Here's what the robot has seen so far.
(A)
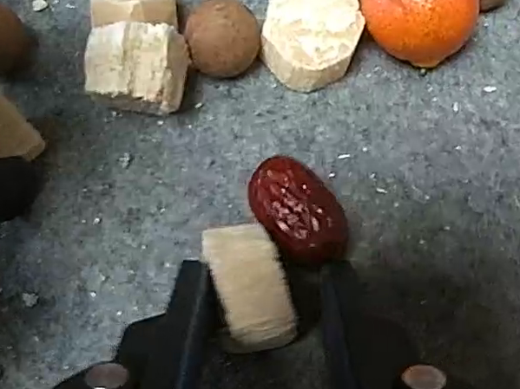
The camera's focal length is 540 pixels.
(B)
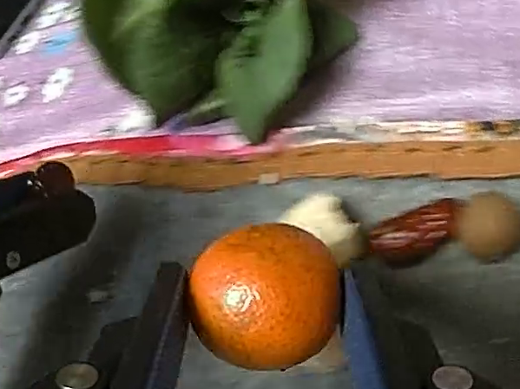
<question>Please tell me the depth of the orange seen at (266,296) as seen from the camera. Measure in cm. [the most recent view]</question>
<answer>About 10.5 centimetres.</answer>
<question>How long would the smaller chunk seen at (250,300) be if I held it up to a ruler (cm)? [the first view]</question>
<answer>About 2.9 centimetres.</answer>
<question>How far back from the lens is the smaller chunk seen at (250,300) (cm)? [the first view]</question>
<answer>About 10.6 centimetres.</answer>
